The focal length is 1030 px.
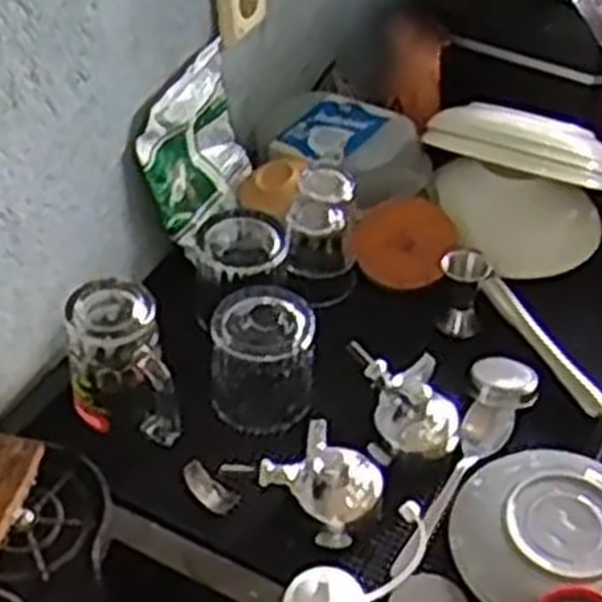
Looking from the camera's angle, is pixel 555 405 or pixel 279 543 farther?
pixel 555 405

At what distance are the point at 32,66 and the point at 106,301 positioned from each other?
187mm

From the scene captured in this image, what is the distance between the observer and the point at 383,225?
39.30 inches

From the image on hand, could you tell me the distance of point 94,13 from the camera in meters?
0.790

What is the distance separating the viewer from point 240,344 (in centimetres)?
81.7

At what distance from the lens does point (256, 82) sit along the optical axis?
1061 millimetres

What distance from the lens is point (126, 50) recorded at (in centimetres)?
84.9

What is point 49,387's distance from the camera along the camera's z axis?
93.0 cm

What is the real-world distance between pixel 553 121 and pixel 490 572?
0.459m

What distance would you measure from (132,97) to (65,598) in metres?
0.412

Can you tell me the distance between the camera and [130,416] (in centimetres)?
84.7

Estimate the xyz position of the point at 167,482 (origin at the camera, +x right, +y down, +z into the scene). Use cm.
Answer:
(-10.5, 14.2, 82.4)

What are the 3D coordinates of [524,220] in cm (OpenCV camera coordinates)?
(23.3, -8.4, 105.6)

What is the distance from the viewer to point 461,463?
2.811 ft

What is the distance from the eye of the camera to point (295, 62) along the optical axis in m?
1.144

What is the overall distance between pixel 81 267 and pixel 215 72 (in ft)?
0.773

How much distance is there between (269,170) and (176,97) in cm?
12.9

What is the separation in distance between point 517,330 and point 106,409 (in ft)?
1.241

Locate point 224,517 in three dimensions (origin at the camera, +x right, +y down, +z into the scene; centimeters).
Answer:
(-5.8, 16.4, 79.6)
